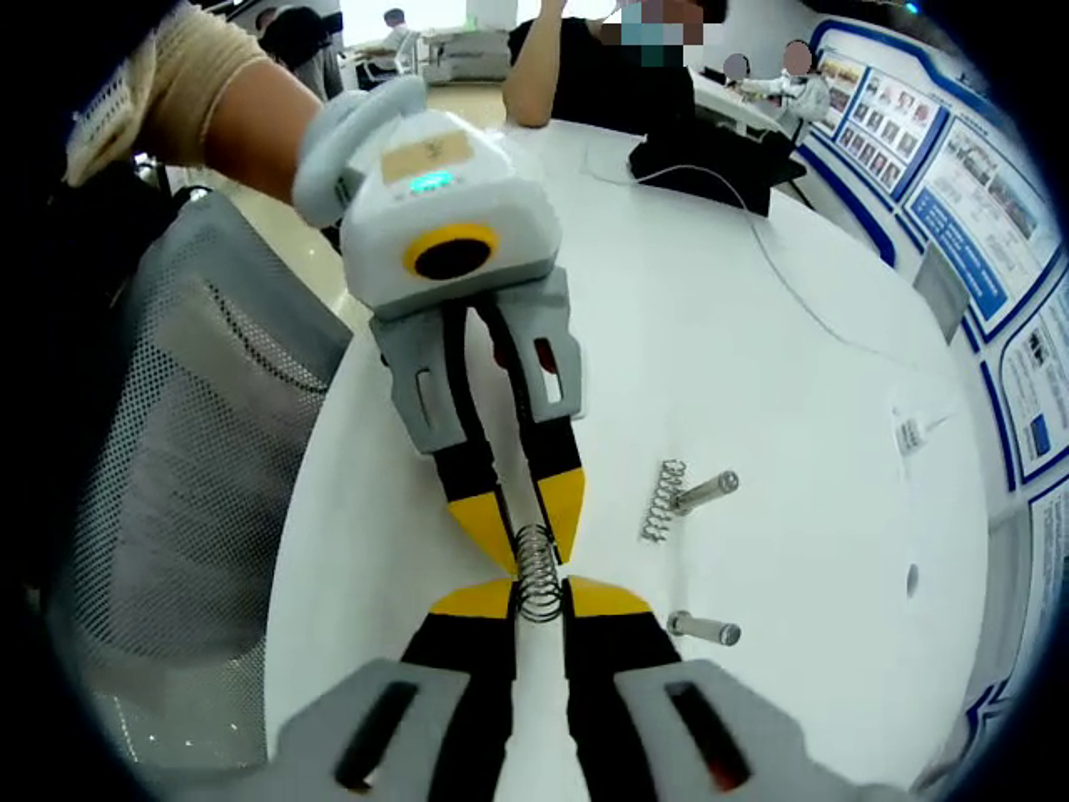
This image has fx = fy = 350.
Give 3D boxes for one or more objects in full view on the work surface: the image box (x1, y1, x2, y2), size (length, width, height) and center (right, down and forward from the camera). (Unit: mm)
- silver metal pin: [666, 610, 742, 647]; [16, 13, 58]; [88, 120, 145] mm
- silver metal pin: [671, 471, 740, 515]; [11, 11, 58]; [94, 53, 179] mm

